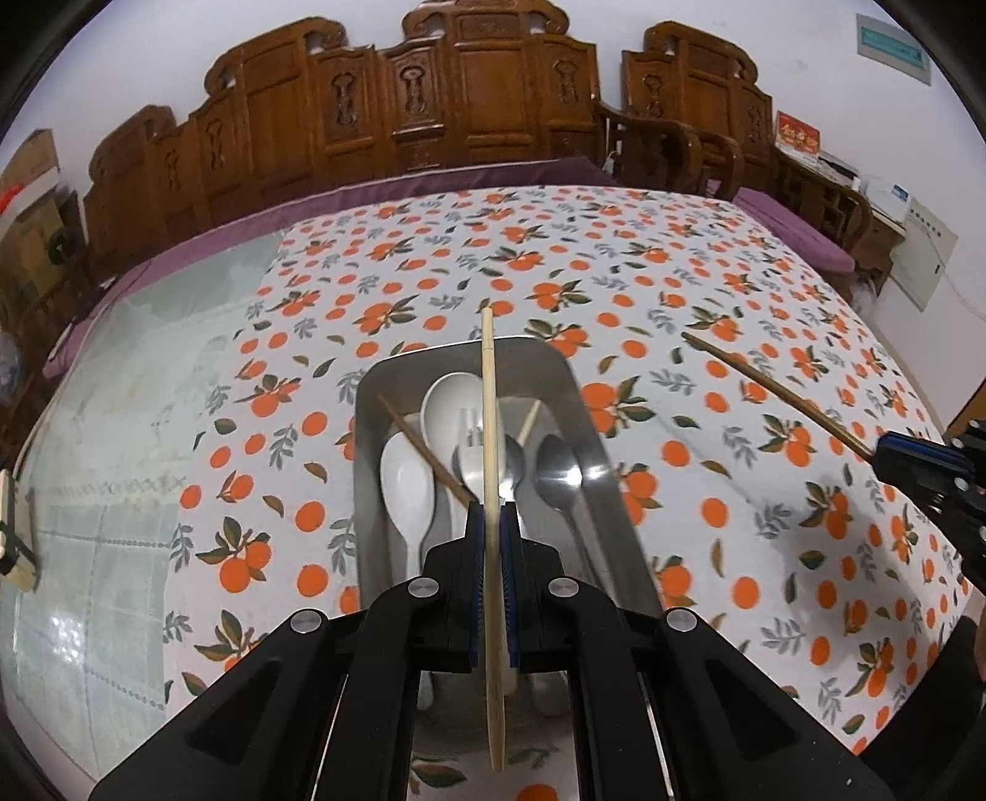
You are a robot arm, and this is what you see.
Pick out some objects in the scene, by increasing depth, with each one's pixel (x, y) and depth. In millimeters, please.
1. metal fork: [469, 451]; 204 mm
2. white plastic spoon: [407, 480]; 210 mm
3. white plastic spoon: [442, 405]; 220 mm
4. metal spoon: [558, 476]; 225 mm
5. metal tray: [529, 369]; 239 mm
6. purple cushion: [574, 170]; 930 mm

